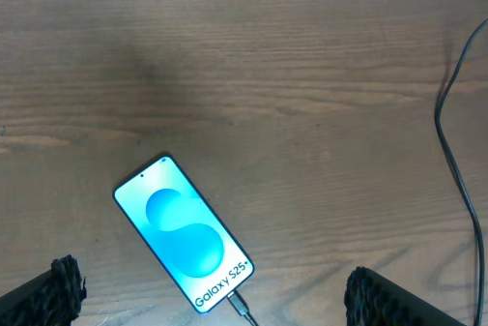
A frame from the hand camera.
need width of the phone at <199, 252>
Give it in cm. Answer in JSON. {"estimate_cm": 7.5}
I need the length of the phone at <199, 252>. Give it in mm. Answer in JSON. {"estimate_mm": 157}
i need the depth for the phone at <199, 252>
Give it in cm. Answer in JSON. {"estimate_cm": 32.0}
